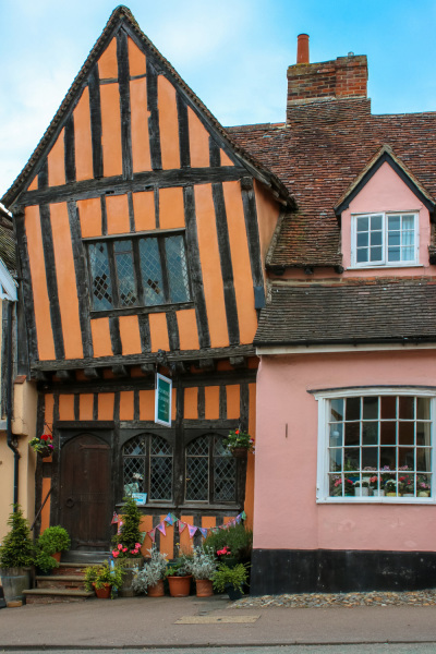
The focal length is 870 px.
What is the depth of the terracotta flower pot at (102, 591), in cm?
1279.7
